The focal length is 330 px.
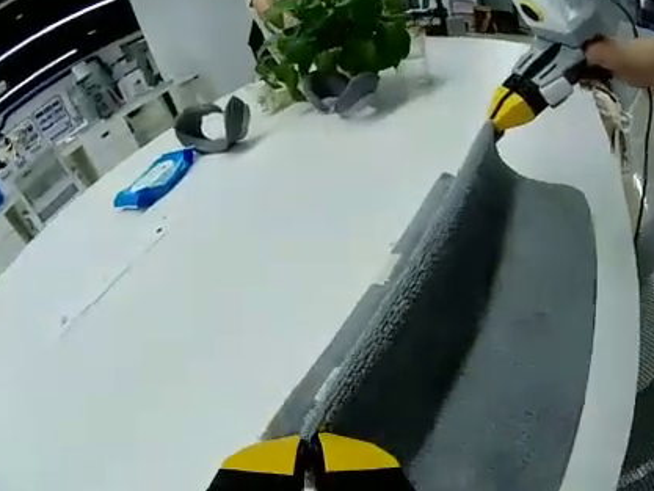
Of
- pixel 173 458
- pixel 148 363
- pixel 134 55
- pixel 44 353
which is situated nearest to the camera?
pixel 173 458

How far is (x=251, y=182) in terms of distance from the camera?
0.488 meters

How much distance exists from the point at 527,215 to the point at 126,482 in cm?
43.2

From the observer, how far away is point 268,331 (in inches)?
10.58

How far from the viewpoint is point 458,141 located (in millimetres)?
456

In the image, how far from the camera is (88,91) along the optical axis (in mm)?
2388

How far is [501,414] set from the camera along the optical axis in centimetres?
16.5

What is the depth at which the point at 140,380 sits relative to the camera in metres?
0.255

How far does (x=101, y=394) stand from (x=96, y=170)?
8.400 ft

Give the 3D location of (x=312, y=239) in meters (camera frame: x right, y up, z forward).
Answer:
(-0.015, 0.007, 0.350)

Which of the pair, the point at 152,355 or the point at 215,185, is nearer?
the point at 152,355

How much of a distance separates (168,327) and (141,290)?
0.089 m

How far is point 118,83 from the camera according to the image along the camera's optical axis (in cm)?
273.0

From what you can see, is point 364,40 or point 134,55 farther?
point 134,55

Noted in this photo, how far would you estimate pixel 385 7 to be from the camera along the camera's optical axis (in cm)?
59.9

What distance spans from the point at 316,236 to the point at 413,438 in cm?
23.4

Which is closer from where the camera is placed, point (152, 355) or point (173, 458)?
point (173, 458)

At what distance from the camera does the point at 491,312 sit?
219mm

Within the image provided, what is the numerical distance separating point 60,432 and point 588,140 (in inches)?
32.99

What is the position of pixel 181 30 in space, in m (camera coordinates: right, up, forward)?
(-1.437, 2.229, 2.609)

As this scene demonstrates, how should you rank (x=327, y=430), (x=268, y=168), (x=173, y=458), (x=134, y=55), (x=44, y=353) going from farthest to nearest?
(x=134, y=55) > (x=268, y=168) > (x=44, y=353) > (x=173, y=458) > (x=327, y=430)

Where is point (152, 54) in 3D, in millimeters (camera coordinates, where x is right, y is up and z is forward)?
(-2020, 2344, 3069)

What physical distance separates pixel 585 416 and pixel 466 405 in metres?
0.095
